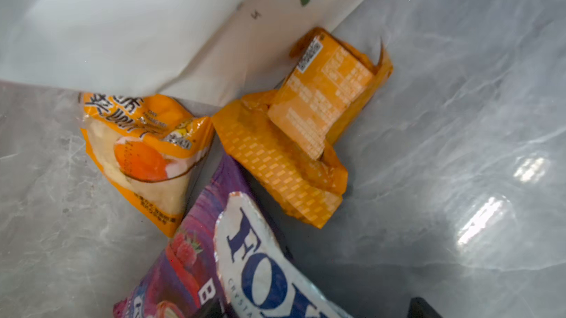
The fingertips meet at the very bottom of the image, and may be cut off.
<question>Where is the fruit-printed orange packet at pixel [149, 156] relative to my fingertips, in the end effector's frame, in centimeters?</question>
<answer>Left 8.5 centimeters, then up 4.3 centimeters, then forward 5.4 centimeters.</answer>
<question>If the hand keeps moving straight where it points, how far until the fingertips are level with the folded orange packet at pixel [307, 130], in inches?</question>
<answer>1.5 inches.</answer>
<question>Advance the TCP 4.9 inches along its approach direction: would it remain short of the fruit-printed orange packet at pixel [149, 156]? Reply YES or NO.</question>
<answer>NO.</answer>
